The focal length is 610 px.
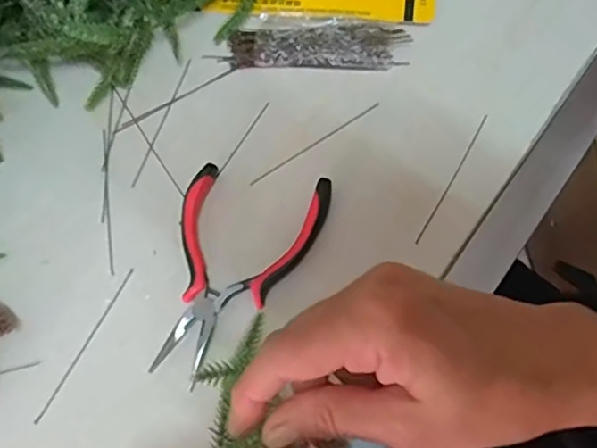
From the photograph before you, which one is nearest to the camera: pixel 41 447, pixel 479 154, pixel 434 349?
pixel 434 349

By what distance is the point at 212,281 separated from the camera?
0.373 metres

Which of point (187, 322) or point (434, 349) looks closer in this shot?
point (434, 349)

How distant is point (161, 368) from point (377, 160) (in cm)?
18.3

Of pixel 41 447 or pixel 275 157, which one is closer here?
pixel 41 447

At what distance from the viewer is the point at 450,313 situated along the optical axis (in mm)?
224

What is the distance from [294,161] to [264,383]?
18.9 centimetres

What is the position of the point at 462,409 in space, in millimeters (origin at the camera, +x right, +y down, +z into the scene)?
(59, 66, 217)

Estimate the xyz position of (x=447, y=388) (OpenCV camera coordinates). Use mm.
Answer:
(53, 59, 216)

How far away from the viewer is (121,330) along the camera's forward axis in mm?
363

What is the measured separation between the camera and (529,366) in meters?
0.219

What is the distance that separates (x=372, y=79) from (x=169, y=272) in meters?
0.183

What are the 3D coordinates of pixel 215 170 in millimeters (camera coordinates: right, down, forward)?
(-52, -33, 386)

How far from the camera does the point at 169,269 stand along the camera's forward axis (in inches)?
14.63

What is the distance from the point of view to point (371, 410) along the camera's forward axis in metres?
0.231

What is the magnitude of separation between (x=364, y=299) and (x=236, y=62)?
0.245 metres

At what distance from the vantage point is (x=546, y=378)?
0.219 m

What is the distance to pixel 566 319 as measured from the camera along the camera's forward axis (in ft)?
0.791

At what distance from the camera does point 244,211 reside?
38.8 centimetres

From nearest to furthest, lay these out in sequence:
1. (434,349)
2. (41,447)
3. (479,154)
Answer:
(434,349)
(41,447)
(479,154)

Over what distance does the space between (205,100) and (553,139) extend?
0.228 m

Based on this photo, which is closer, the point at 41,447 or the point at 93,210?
the point at 41,447

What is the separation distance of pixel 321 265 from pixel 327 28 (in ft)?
0.540
